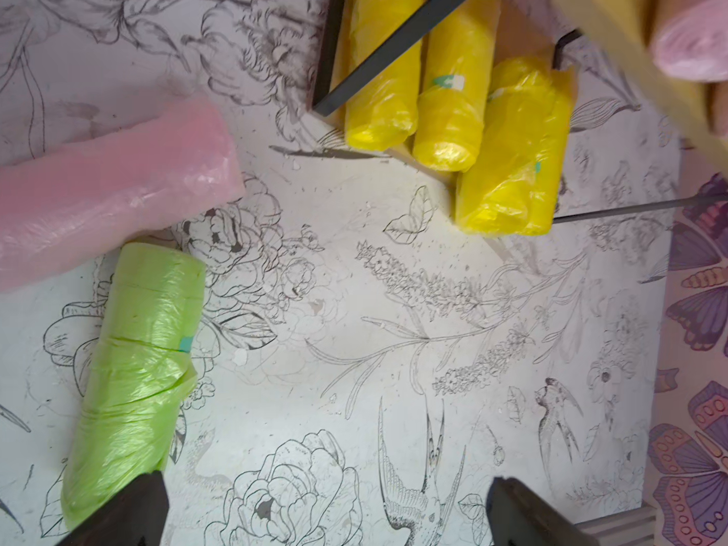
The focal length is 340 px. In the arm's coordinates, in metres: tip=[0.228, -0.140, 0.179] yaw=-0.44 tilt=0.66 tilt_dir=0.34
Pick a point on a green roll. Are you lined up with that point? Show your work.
Green roll: at (142, 372)
Where the gripper would land if it went straight down: (213, 372)
Offset right in the image ≈ -0.044 m
Offset up in the image ≈ 0.014 m
Image right, in the arm's axes = (cos(yaw), sin(yaw)) = (cos(-0.44), sin(-0.44)) = (0.905, -0.426)
Image up, in the arm's axes = (-sin(yaw), cos(yaw)) = (0.426, 0.905)
Move = offset right × image right + offset up × image up = -0.044 × (0.905, -0.426) + 0.014 × (0.426, 0.905) = (-0.034, 0.031) m
Target = tip + move = (0.228, -0.140) + (-0.034, 0.031) = (0.194, -0.109) m
Distance to move = √((-0.034)² + 0.031²) = 0.046 m
Lined up (within 0.02 m)? 0.046 ≥ 0.02, so no
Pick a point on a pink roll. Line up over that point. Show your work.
Pink roll: at (50, 212)
Where the gripper would land if it went straight down: (213, 372)
Offset right in the image ≈ -0.082 m
Offset up in the image ≈ 0.091 m
Image right, in the arm's axes = (cos(yaw), sin(yaw)) = (cos(-0.44), sin(-0.44)) = (0.905, -0.426)
Image up, in the arm's axes = (-sin(yaw), cos(yaw)) = (0.426, 0.905)
Move = offset right × image right + offset up × image up = -0.082 × (0.905, -0.426) + 0.091 × (0.426, 0.905) = (-0.035, 0.117) m
Target = tip + move = (0.228, -0.140) + (-0.035, 0.117) = (0.193, -0.023) m
Distance to move = √((-0.035)² + 0.117²) = 0.122 m
Already lined up (within 0.02 m)? 0.122 ≥ 0.02, so no
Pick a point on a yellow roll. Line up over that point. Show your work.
Yellow roll: at (381, 109)
Where the gripper would land if it went straight down: (213, 372)
Offset right in the image ≈ 0.103 m
Offset up in the image ≈ 0.170 m
Image right, in the arm's axes = (cos(yaw), sin(yaw)) = (cos(-0.44), sin(-0.44)) = (0.905, -0.426)
Image up, in the arm's axes = (-sin(yaw), cos(yaw)) = (0.426, 0.905)
Move = offset right × image right + offset up × image up = 0.103 × (0.905, -0.426) + 0.170 × (0.426, 0.905) = (0.166, 0.110) m
Target = tip + move = (0.228, -0.140) + (0.166, 0.110) = (0.394, -0.030) m
Distance to move = √(0.166² + 0.110²) = 0.199 m
Already lined up (within 0.02 m)? 0.199 ≥ 0.02, so no
